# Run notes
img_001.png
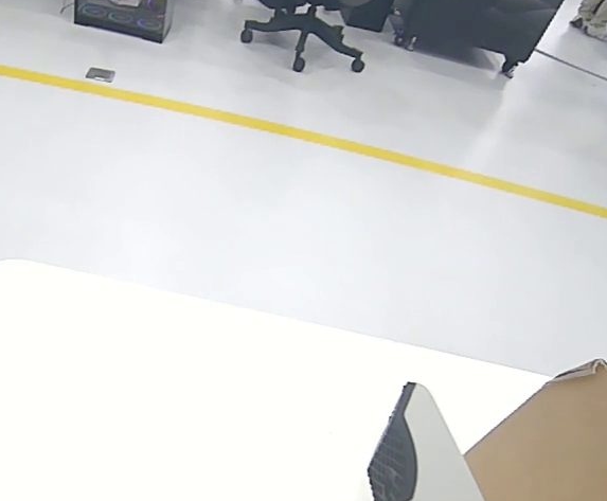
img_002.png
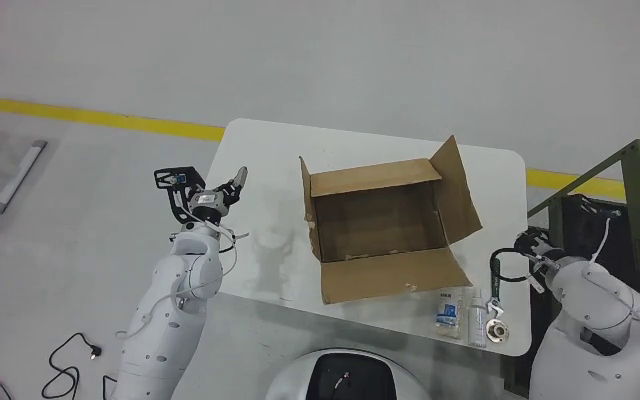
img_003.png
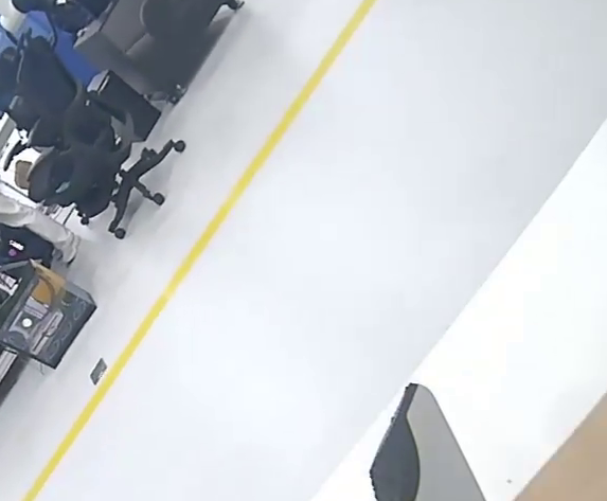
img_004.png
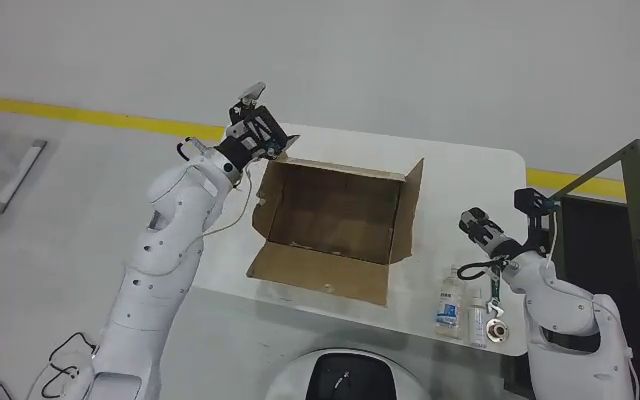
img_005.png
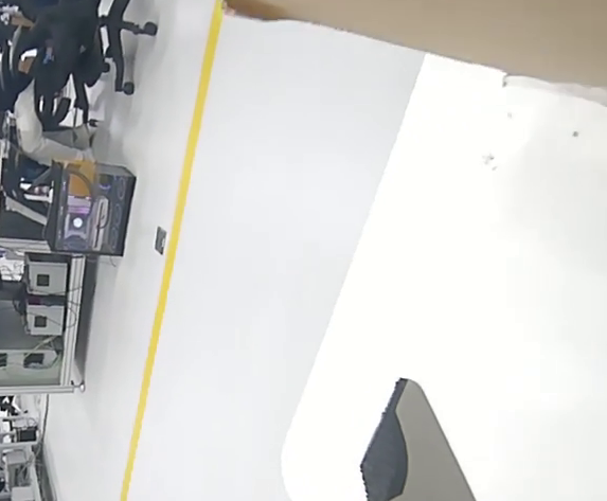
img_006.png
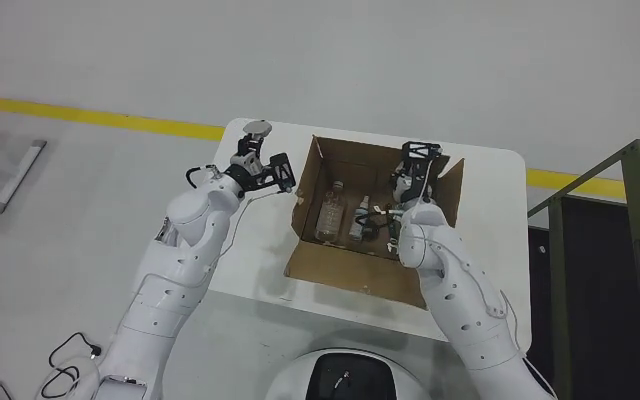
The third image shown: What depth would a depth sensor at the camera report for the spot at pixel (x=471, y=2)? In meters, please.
The spot at pixel (x=471, y=2) sits about 2.04 metres away.

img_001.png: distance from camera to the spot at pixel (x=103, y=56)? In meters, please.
It's about 2.42 metres away.

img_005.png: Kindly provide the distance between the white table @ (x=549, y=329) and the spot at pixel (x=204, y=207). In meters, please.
I'd say 1.84 metres.

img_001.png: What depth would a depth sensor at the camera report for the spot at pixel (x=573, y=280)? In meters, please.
2.19 metres from the camera.

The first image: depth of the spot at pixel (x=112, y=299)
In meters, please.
Depth: 0.53 metres.

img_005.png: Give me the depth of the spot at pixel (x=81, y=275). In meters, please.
It's 3.26 metres away.

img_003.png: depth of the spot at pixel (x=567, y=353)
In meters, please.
The depth is 0.50 metres.

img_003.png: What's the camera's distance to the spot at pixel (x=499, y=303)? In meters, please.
Roughly 0.57 metres from the viewpoint.

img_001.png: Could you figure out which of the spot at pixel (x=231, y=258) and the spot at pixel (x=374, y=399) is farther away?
The spot at pixel (x=231, y=258) lies farther out.

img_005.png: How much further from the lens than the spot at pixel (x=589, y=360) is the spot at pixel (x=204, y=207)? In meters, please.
Depth difference is 1.77 metres.

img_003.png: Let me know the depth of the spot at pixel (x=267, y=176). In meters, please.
Its depth is about 2.28 metres.

